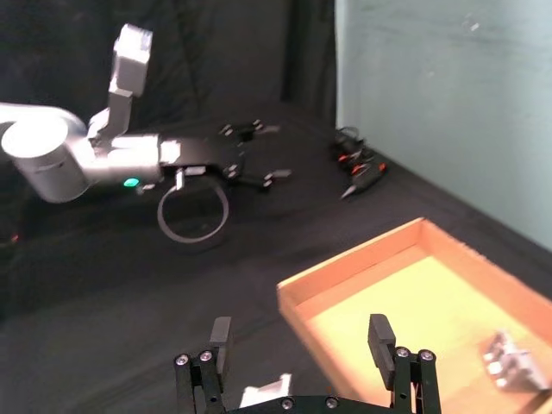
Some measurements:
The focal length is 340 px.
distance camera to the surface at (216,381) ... 0.123 meters
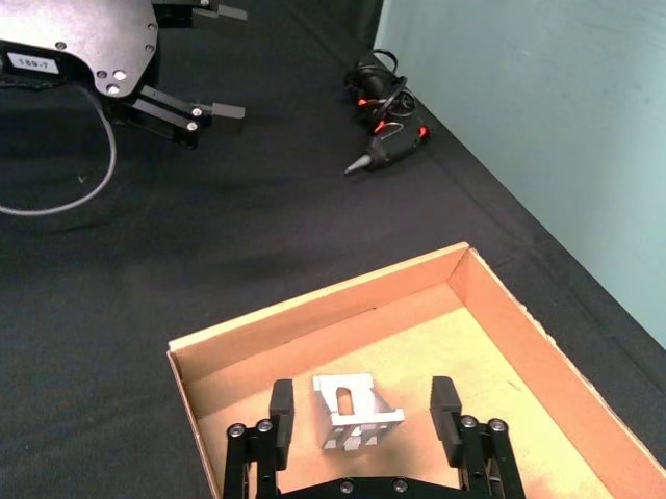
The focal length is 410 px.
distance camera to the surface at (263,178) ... 0.344 meters
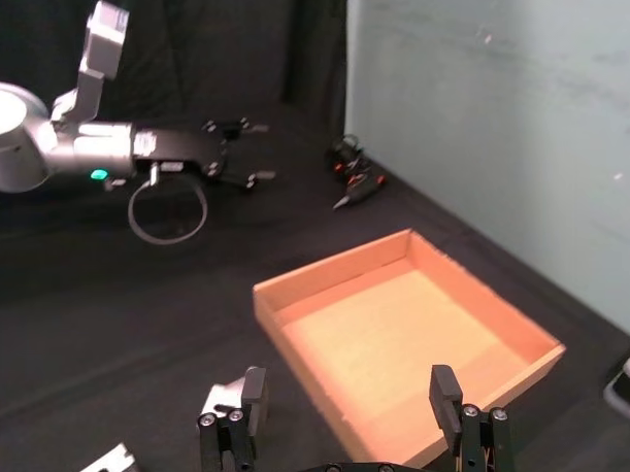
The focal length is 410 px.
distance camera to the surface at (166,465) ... 0.287 meters
